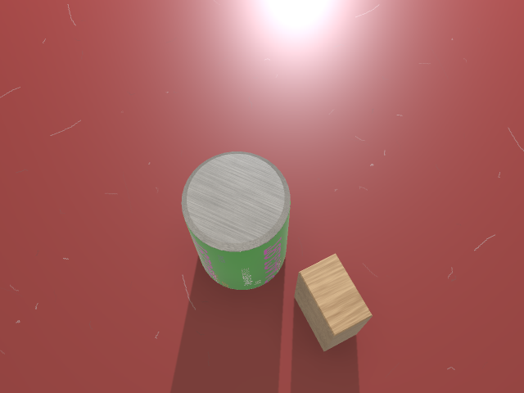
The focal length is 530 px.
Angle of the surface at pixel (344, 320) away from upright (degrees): 90 degrees
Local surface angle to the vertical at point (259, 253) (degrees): 0 degrees
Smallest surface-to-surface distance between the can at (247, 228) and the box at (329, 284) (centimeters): 2.3 cm
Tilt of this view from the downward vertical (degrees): 24 degrees
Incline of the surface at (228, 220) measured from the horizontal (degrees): 0 degrees
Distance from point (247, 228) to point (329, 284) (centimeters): 7.2 cm
